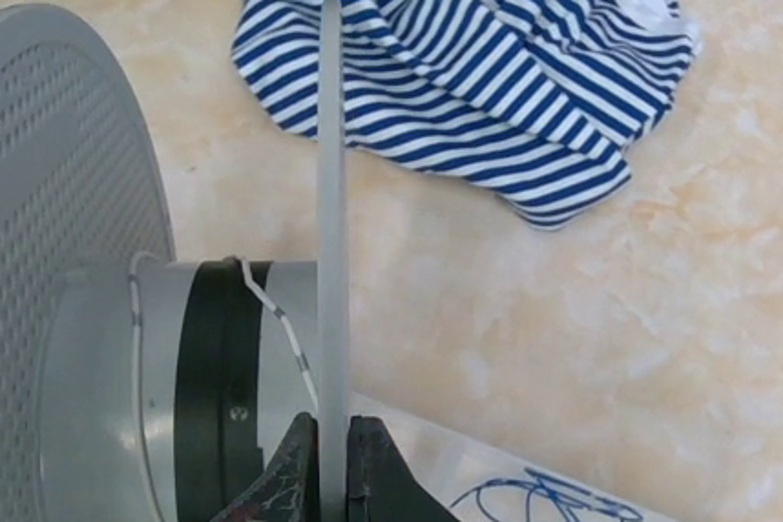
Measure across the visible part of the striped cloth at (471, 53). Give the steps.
Actual size ≈ 23.4 cm
Endpoints: (232, 53), (696, 53)
Apparent size = 696 − 232 = 464 px
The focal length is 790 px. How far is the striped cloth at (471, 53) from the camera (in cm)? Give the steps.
Distance from the camera = focal length × actual size ÷ apparent size = 790 × 23.4 ÷ 464 = 39.8 cm
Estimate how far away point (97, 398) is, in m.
0.16
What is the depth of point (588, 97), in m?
0.39
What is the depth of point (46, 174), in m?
0.16
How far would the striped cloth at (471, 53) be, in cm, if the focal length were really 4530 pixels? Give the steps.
Distance from the camera = focal length × actual size ÷ apparent size = 4530 × 23.4 ÷ 464 = 228.5 cm
